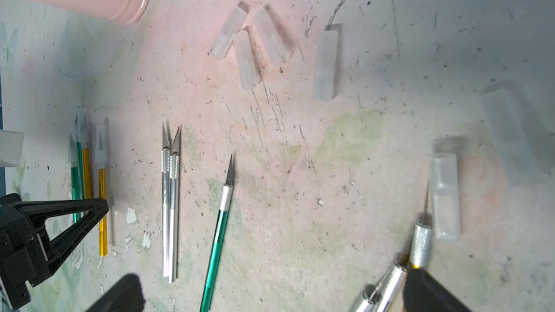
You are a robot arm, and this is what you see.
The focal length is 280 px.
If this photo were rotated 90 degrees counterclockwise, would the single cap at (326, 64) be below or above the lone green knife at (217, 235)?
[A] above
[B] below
[A] above
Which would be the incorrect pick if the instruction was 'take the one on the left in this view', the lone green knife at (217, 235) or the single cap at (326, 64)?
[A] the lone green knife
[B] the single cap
[B] the single cap
